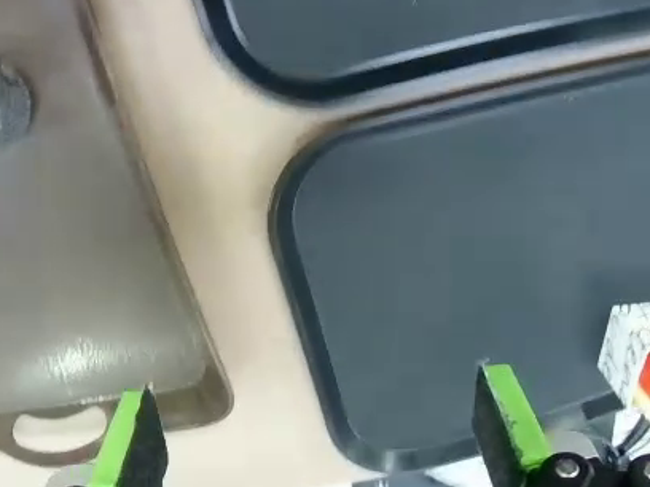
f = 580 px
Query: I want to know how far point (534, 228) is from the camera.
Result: Around 0.338 meters
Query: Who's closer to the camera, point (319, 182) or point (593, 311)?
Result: Point (319, 182)
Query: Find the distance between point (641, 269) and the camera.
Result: Around 0.357 meters
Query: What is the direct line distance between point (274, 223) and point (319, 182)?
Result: Around 0.034 meters
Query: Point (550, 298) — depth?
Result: Around 0.361 meters
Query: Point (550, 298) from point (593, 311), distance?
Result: Around 0.039 meters
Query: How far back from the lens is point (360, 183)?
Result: Around 0.319 meters
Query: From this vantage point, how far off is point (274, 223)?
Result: Around 0.323 meters
